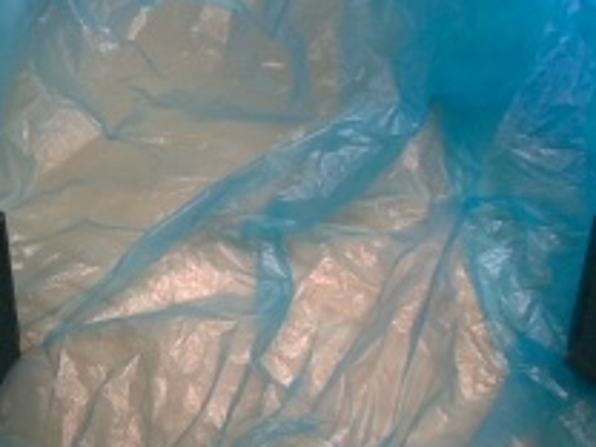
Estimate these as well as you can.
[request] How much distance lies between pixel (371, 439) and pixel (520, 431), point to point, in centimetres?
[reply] Just about 2.4 cm.
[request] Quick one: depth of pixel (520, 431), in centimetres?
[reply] About 10.8 cm.
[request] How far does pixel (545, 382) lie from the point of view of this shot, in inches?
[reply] Its depth is about 4.1 in.
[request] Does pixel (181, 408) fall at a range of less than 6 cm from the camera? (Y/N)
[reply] N.
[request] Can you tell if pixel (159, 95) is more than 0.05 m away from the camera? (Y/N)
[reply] Y.
